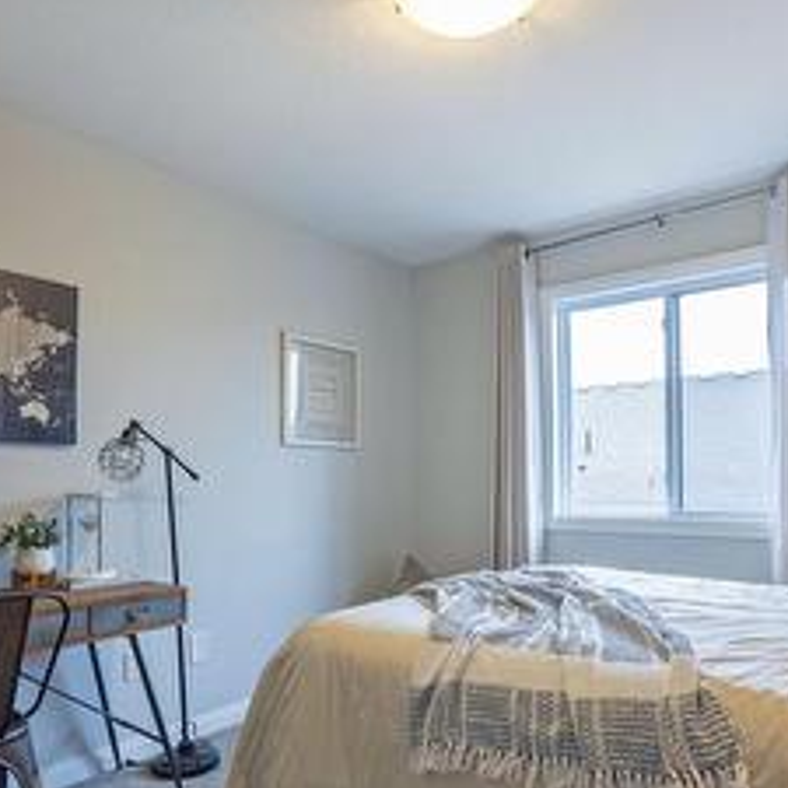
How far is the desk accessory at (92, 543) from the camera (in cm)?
284.6
